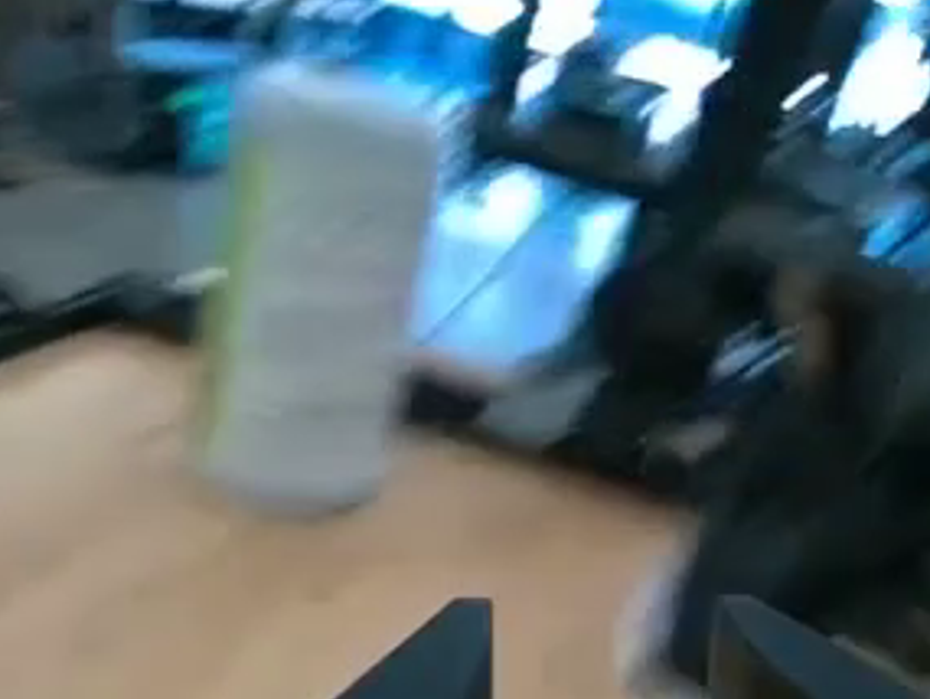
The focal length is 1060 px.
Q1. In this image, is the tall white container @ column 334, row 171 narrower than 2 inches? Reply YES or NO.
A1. NO

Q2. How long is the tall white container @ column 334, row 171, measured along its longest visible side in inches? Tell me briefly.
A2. Looks like 8.5 inches.

